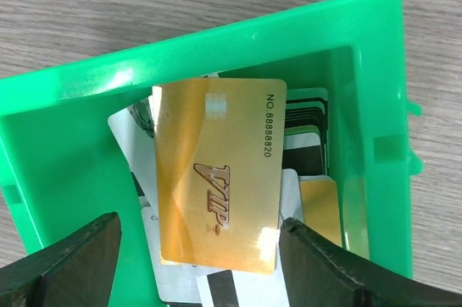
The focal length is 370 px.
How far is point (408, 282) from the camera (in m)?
0.081
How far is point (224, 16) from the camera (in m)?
0.157
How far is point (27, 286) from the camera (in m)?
0.079
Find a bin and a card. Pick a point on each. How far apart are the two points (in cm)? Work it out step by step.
Bin: at (327, 45), depth ≈ 8.1 cm
Card: at (218, 115), depth ≈ 14.5 cm
Gap in the image plane ≈ 2.3 cm
Depth gap = 14.5 − 8.1 = 6.4 cm
Distance = √(gap in the image plane² + depth gap²) = √(2.3² + 6.4²) = 6.8 cm
